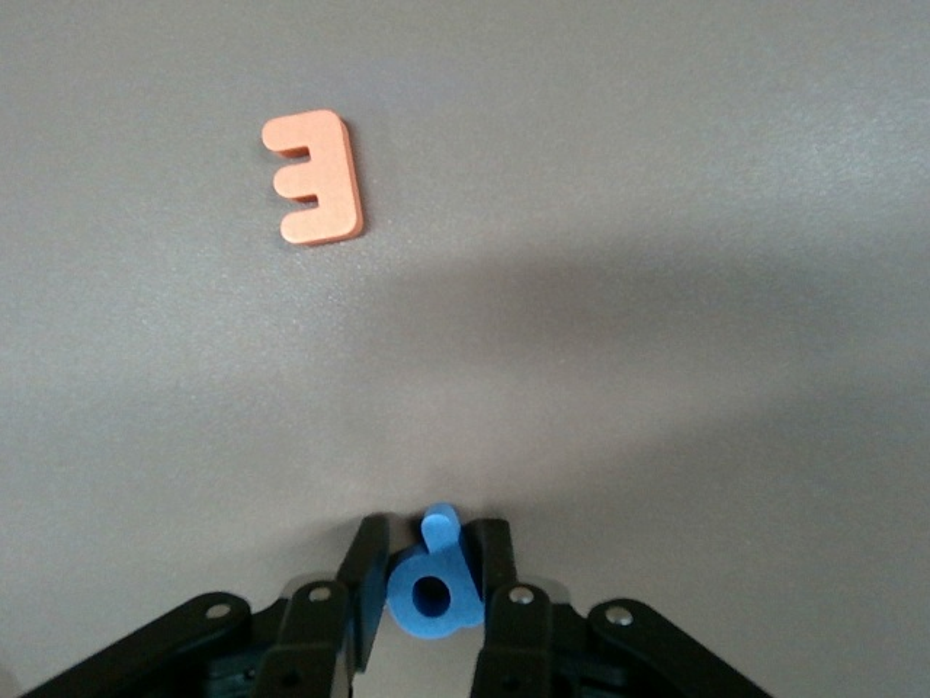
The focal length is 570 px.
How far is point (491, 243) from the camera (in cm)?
14.9
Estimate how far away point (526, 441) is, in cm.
15.5
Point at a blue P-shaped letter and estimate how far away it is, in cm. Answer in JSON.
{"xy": [433, 599], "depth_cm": 15.5}
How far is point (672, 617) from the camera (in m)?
0.158
